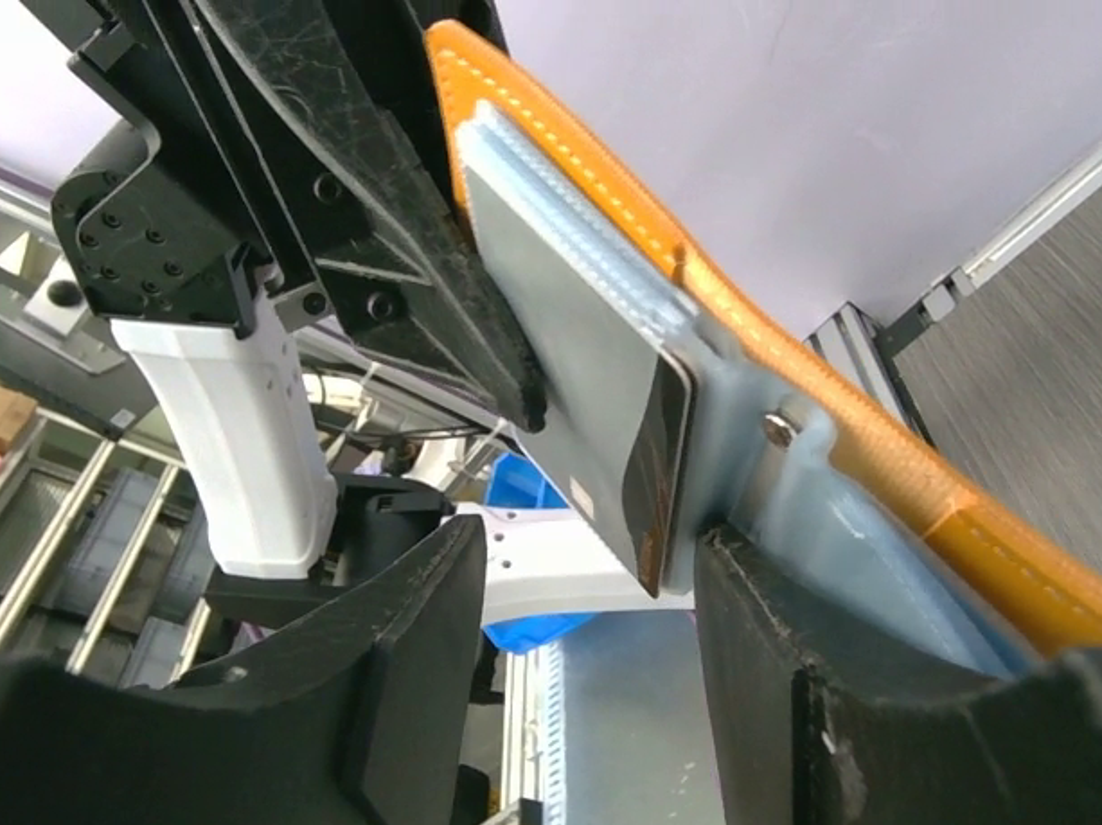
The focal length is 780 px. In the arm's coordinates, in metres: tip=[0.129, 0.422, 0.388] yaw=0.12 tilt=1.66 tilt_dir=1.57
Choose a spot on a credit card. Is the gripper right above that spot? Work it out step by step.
Credit card: at (576, 385)
Where the gripper would land: right of the image
Offset right in the image ~ 0.026 m (as if seen from straight overhead; perspective puts the point's pixel left of the landing spot)
Offset up in the image ~ 0.002 m
Image right, in the arm's axes = (cos(yaw), sin(yaw)) = (cos(0.12), sin(0.12)) = (0.993, 0.120)
Image up, in the arm's axes = (-sin(yaw), cos(yaw)) = (-0.120, 0.993)
Move = offset right * image right + offset up * image up = 0.026 * (0.993, 0.120) + 0.002 * (-0.120, 0.993) = (0.026, 0.005) m
New position = tip + move = (0.129, 0.422) + (0.026, 0.005) = (0.155, 0.427) m
Distance to move = sqrt(0.026**2 + 0.005**2) = 0.026 m
Lined up (within 0.02 m)? 0.026 >= 0.02, so no
